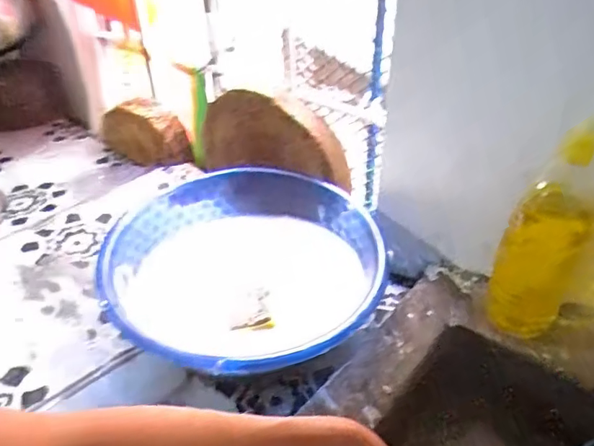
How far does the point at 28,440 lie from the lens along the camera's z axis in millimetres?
289

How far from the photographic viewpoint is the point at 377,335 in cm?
62.2

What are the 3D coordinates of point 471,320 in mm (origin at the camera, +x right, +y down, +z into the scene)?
(218, 121, 625)

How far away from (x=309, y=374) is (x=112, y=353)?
24.6 cm

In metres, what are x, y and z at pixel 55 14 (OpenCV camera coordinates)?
(-0.524, -0.450, 1.084)

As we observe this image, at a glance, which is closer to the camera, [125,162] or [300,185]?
[300,185]

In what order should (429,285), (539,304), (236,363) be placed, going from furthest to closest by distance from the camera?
(429,285) → (539,304) → (236,363)

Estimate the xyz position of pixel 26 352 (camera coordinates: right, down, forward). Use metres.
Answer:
(-0.341, 0.163, 0.630)

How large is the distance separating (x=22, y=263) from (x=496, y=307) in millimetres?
690

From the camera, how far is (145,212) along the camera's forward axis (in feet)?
2.308

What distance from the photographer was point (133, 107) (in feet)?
3.280

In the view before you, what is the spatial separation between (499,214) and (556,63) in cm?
20.5

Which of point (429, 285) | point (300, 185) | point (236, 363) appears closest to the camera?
point (236, 363)

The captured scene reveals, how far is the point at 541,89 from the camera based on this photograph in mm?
573

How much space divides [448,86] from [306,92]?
27.7 cm

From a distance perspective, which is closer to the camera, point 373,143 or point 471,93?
point 471,93

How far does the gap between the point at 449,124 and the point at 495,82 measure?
73mm

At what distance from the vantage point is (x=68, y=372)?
0.605 m

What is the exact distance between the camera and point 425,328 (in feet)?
2.032

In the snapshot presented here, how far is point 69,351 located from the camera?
2.055ft

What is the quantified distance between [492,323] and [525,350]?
0.157 feet

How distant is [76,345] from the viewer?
0.635 m

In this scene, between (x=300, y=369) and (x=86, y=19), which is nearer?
(x=300, y=369)
